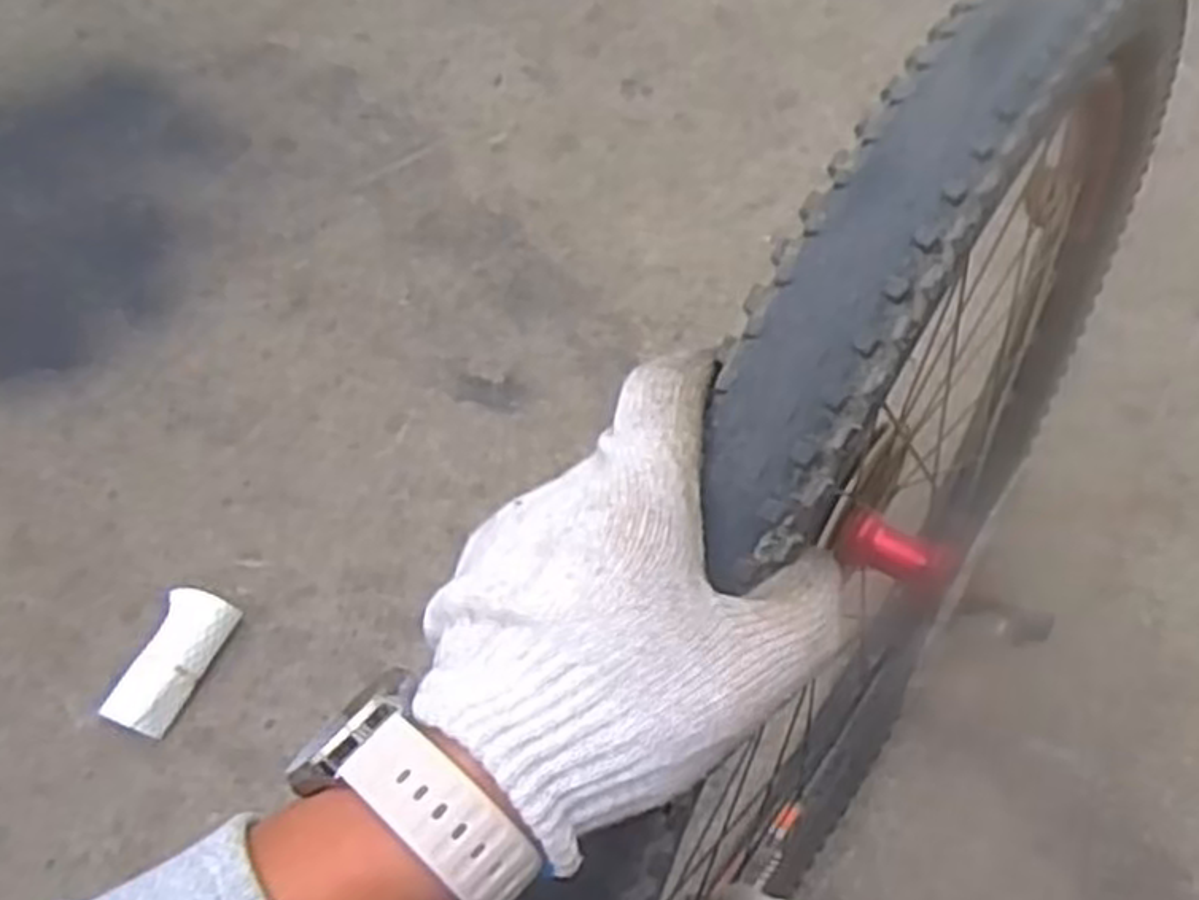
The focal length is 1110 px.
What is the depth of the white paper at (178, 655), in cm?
97.8
